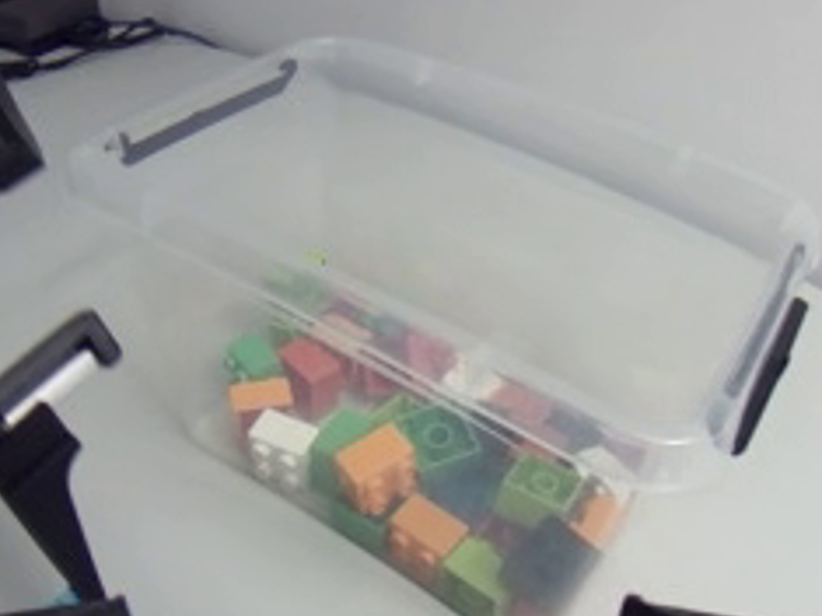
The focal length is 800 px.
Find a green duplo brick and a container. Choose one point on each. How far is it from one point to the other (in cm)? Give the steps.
Green duplo brick: at (536, 491), depth ≈ 26.3 cm
Container: at (466, 281), depth ≈ 43.0 cm
Gap across the image ≈ 9.9 cm
Depth gap = 43.0 − 26.3 = 16.7 cm
Distance = √(gap across the image² + depth gap²) = √(9.9² + 16.7²) = 19.4 cm
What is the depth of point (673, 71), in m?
0.56
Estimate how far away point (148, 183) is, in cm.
34.6
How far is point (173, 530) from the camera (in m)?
0.39
